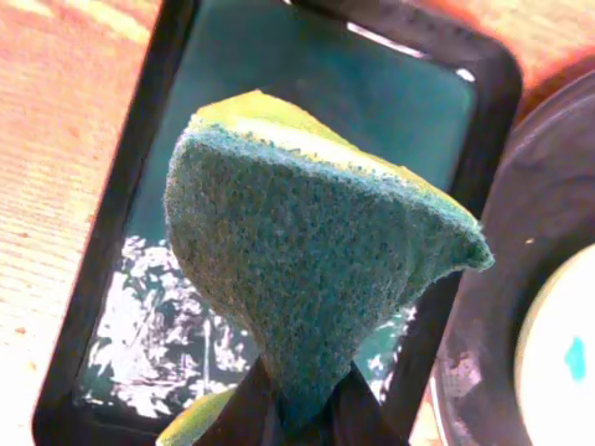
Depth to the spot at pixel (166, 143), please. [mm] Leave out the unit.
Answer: 223
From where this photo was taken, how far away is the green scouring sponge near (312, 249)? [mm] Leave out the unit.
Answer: 68
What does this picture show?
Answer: A gripper holds a bent green and yellow sponge over a dark rectangular tray with whitish patches on it, beside a dark round dish.
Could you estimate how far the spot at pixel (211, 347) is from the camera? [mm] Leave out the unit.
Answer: 231
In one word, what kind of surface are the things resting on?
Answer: Table
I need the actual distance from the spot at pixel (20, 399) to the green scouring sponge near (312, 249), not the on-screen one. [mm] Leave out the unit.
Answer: 239
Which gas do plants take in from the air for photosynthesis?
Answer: Carbon dioxide
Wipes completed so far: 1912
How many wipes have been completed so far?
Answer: 1912 wipes
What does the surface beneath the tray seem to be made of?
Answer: Wood
